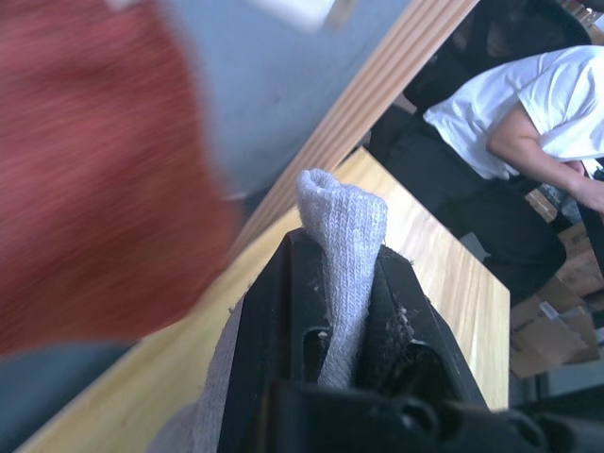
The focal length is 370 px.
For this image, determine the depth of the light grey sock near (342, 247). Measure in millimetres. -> 73mm.
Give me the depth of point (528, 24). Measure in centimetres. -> 101.3cm.
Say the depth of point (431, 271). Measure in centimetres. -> 43.9cm.
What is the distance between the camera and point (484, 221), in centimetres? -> 96.6cm.
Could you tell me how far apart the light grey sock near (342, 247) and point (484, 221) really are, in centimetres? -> 100.7cm.
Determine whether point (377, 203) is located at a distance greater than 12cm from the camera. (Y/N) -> N.
